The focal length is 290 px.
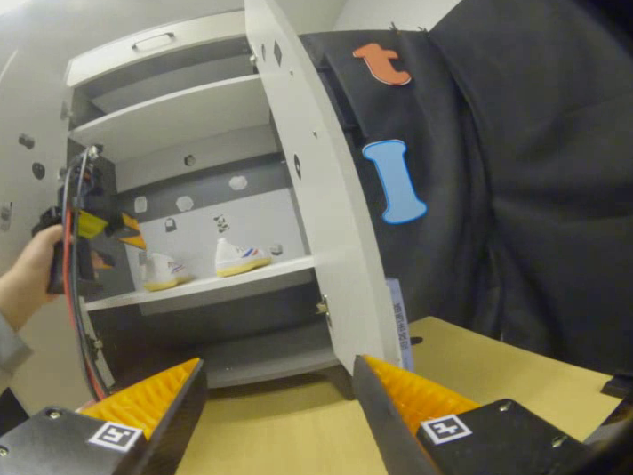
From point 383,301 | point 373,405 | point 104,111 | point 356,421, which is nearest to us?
point 373,405

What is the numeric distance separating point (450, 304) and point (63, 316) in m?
1.092

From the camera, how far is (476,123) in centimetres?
90.8

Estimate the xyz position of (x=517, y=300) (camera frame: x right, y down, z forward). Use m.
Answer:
(0.773, 0.254, 0.859)

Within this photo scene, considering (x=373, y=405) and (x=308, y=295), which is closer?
(x=373, y=405)

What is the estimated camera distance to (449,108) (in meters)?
0.911

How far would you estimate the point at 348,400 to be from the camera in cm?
46.5

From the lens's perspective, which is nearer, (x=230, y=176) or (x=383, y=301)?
(x=383, y=301)

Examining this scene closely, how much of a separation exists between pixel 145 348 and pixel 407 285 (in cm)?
81.5

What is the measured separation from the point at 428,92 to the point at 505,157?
1.316 feet

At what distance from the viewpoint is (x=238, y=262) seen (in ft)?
1.635

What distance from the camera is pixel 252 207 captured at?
2.505 ft

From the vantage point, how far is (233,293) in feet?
2.397

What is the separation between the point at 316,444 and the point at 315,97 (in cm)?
52.5

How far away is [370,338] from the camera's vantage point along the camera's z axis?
0.873 feet

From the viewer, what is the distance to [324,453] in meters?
0.311

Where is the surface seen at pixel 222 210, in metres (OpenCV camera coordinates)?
(-0.256, -0.086, 0.751)

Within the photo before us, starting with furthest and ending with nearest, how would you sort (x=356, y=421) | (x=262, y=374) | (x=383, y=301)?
1. (x=262, y=374)
2. (x=356, y=421)
3. (x=383, y=301)

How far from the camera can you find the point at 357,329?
304mm

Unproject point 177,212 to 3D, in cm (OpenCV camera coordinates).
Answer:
(-38.8, -8.4, 73.0)

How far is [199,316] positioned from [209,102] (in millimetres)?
635

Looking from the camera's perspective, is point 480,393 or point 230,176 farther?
point 230,176

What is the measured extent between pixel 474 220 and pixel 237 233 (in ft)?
2.655
